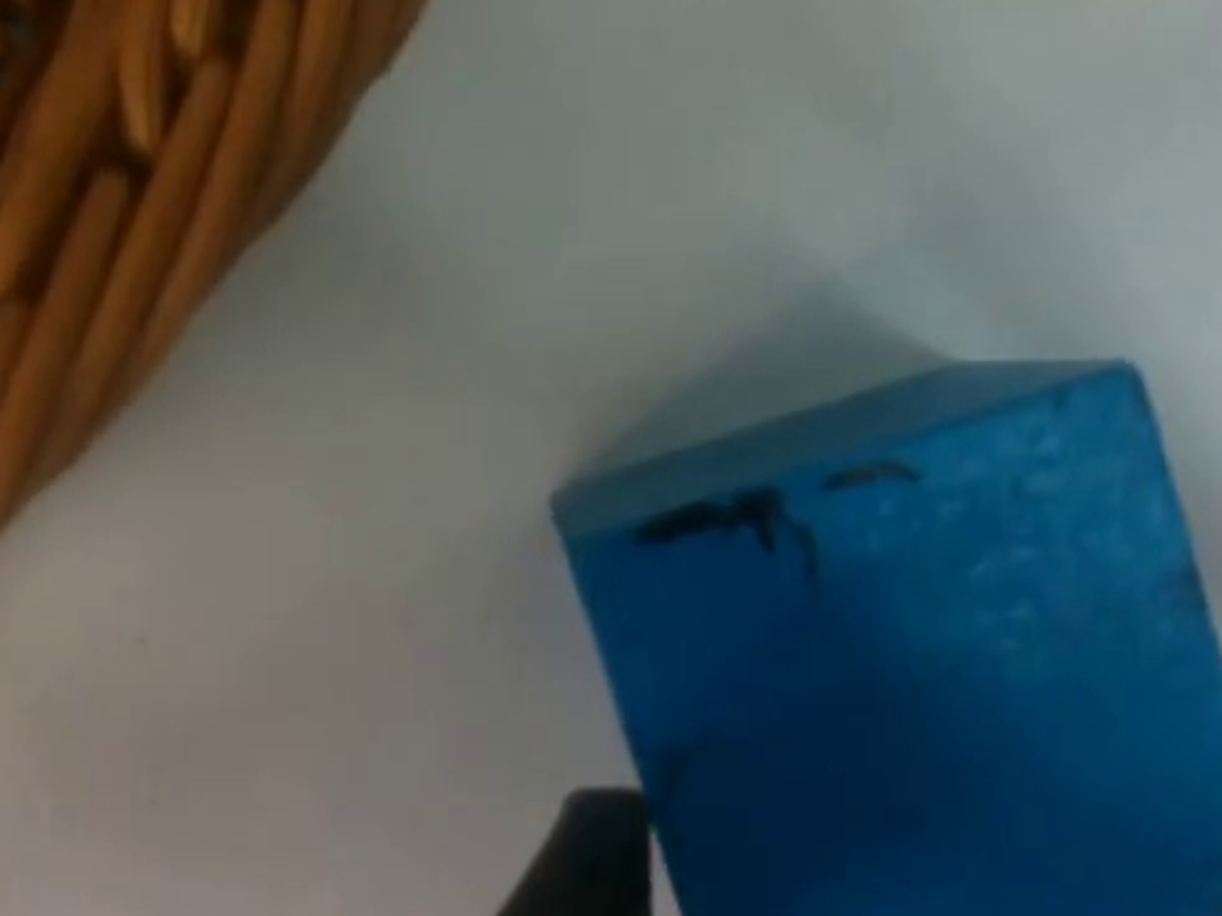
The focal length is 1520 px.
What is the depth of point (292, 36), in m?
0.103
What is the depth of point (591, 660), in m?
0.173
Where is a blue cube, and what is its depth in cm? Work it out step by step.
Pixel: (922, 710)
Edges: (642, 786), (1206, 606)
Span in pixels = √((1206 - 642)² + (786 - 606)²) = 592 px
Real span ≈ 4.9 cm
Distance = focal length × real span / span in pixels = 1520 × 4.9 / 592 = 12.6 cm
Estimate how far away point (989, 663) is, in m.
0.126
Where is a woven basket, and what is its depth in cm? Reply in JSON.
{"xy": [115, 170], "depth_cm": 10.3}
